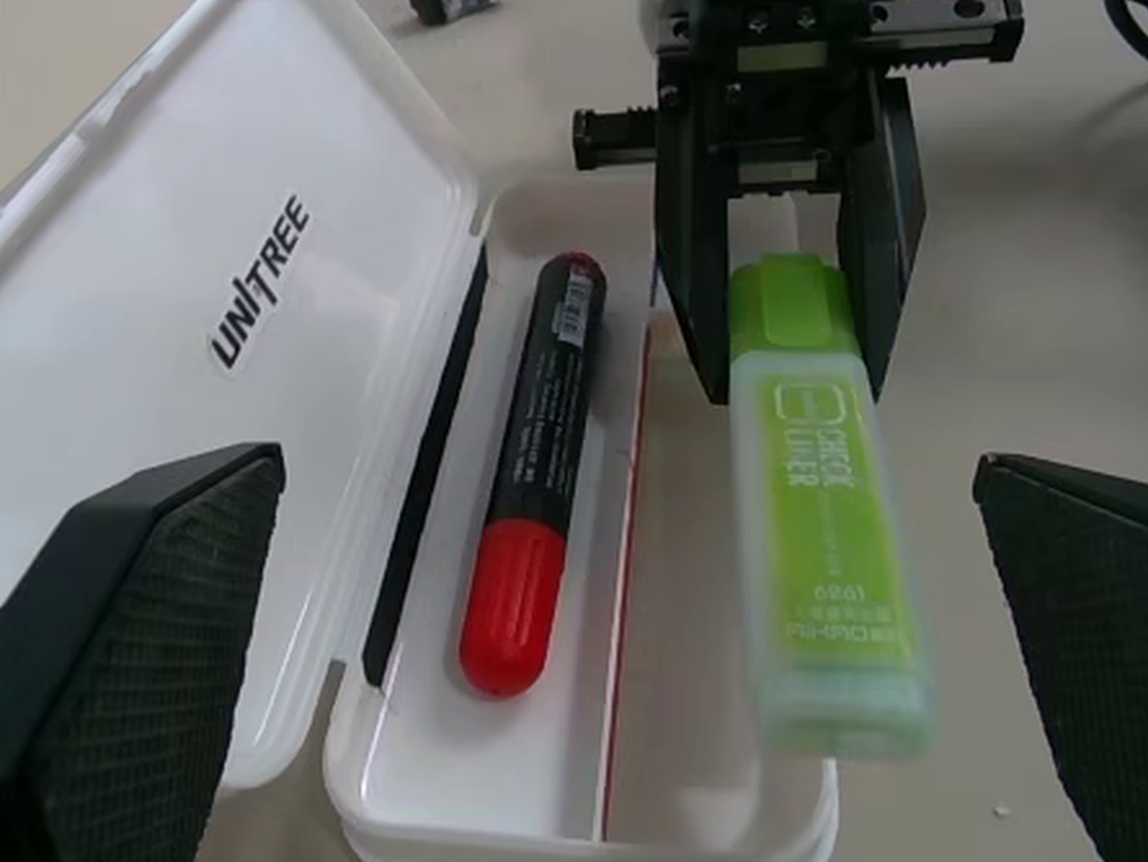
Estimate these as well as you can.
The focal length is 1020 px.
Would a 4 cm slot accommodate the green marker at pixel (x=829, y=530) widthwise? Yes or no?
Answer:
Yes
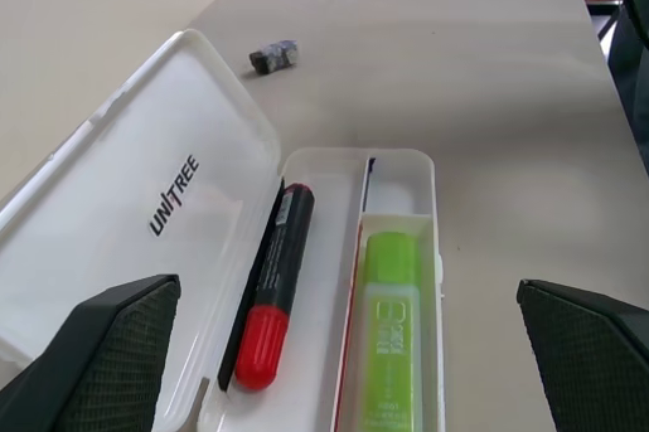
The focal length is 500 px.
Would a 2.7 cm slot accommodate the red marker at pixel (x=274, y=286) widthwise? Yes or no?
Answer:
Yes
